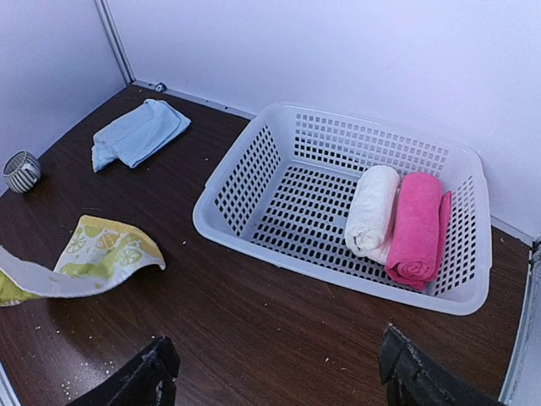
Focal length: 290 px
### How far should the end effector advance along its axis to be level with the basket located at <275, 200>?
Approx. 35.2 cm

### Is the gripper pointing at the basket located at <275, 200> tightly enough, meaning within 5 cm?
Nope

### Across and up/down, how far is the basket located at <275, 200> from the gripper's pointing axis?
Left: 0.2 cm, down: 9.4 cm

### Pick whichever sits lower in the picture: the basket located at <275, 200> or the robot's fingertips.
The robot's fingertips

